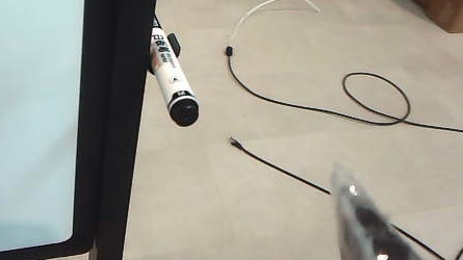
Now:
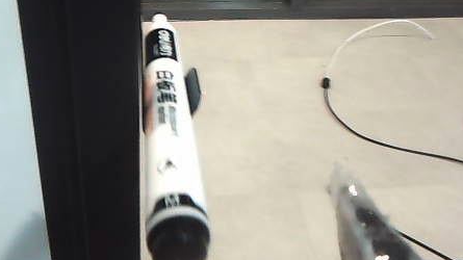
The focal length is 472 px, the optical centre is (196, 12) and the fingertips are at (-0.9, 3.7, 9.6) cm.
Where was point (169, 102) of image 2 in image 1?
[165, 51]
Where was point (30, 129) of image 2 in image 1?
[78, 71]
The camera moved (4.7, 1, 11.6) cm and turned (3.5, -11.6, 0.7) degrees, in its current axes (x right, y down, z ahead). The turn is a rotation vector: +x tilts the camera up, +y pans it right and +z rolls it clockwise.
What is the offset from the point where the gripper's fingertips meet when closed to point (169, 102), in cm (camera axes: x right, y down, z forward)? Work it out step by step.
Same point in image 1: (165, 51)
Lens distortion: small
Corrected for the turn = (165, 51) rotated by (-3.5, 11.6, -0.7) degrees = (262, 81)
Shift in x = 262 − 169 = 93 px
Pixels from centre = 262 − 196 = 66 px
Depth = (focal length × move right − pixels from centre × move ahead) / shift = (472 × 4.7 − 66 × 11.6) / 93 = (2218.4 − 765.6) / 93 = 1452.8 / 93 = 15.6 cm
Right of the camera = (x − centre x) × depth / focal length = (169 − 196) × 15.6 / 472 = -0.9 cm
Down from the camera = (y − centre y) × depth / focal length = (102 − 12) × 15.6 / 472 = 3.0 cm
From the fingertips = (right, down, depth) − fingertips = (-0.9, 3.0, 15.6) − (-0.9, 3.7, 9.6) = (0.0, -0.7, 6.0) cm
Between the fingers? no
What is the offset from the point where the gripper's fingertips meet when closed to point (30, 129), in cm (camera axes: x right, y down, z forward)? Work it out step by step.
Same point in image 1: (78, 71)
Lens distortion: small
Corrected for the turn = (78, 71) rotated by (-3.5, 11.6, -0.7) degrees = (176, 99)
Shift in x = 176 − 30 = 146 px
Pixels from centre = 176 − 196 = -20 px
Depth = (focal length × move right − pixels from centre × move ahead) / shift = (472 × 4.7 − (-20) × 11.6) / 146 = (2218.4 − (-232)) / 146 = 2450.4 / 146 = 16.8 cm
Right of the camera = (x − centre x) × depth / focal length = (30 − 196) × 16.8 / 472 = -5.9 cm
Down from the camera = (y − centre y) × depth / focal length = (129 − 12) × 16.8 / 472 = 4.2 cm
From the fingertips = (right, down, depth) − fingertips = (-5.9, 4.2, 16.8) − (-0.9, 3.7, 9.6) = (-5.0, 0.5, 7.2) cm
Between the fingers? no
